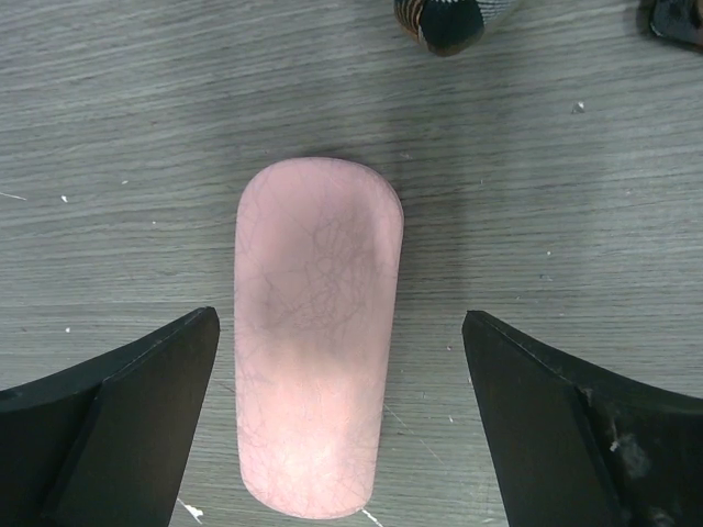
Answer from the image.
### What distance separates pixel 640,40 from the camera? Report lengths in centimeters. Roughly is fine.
approx. 14 centimeters

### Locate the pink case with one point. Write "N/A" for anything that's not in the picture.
319,384

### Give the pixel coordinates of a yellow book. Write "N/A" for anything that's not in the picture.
N/A

